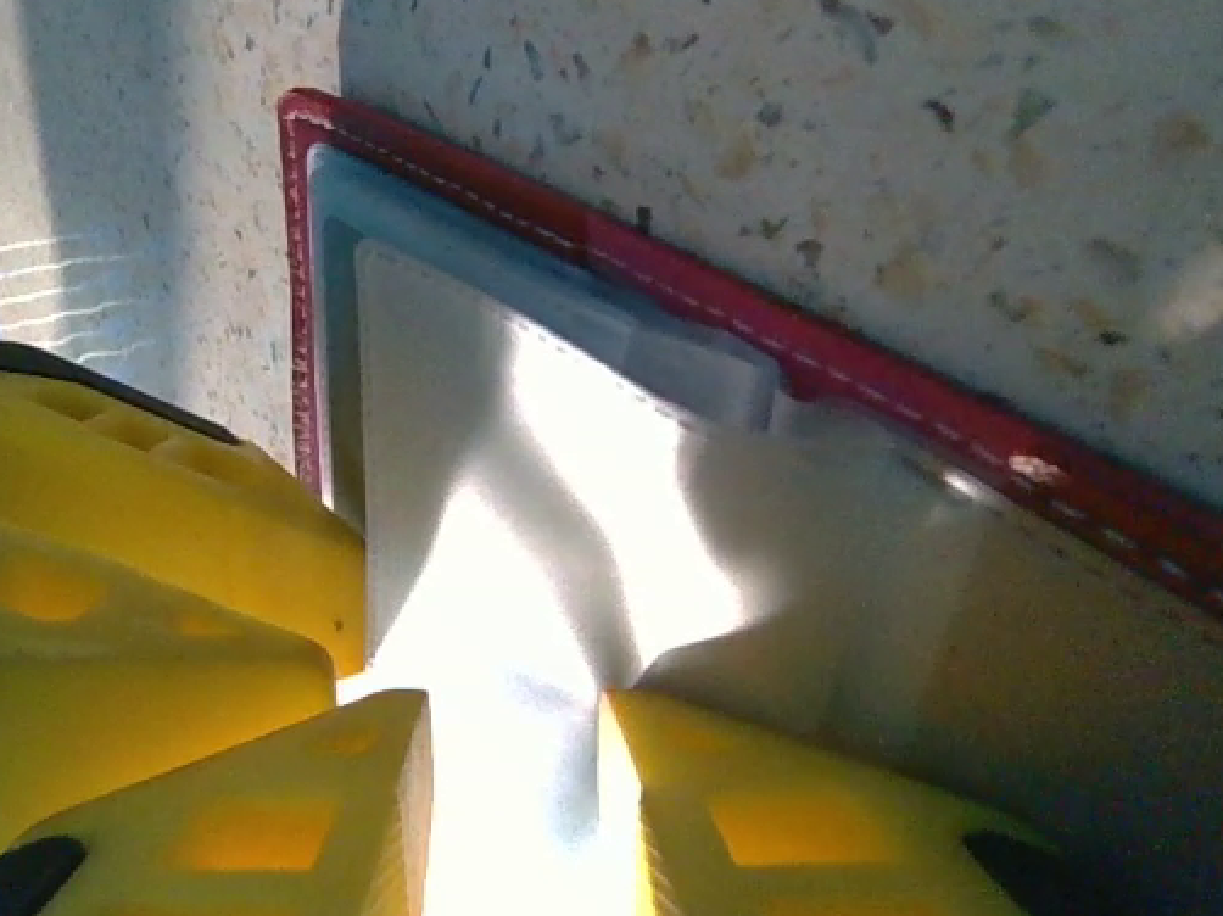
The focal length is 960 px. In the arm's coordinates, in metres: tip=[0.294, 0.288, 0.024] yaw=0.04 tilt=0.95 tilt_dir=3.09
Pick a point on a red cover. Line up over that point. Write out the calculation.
Red cover: at (1151, 529)
Going straight down, the gripper lands at: (593, 696)
Offset right in the image ≈ 0.043 m
Offset up in the image ≈ 0.038 m
Image right, in the arm's axes = (cos(yaw), sin(yaw)) = (cos(0.04), sin(0.04)) = (0.999, 0.040)
Image up, in the arm's axes = (-sin(yaw), cos(yaw)) = (-0.040, 0.999)
Move = offset right × image right + offset up × image up = 0.043 × (0.999, 0.040) + 0.038 × (-0.040, 0.999) = (0.041, 0.040) m
New position = tip + move = (0.294, 0.288) + (0.041, 0.040) = (0.335, 0.328) m
Length of the move = √(0.041² + 0.040²) = 0.057 m
Lined up to begin with (within 0.02 m)? 0.057 ≥ 0.02, so no
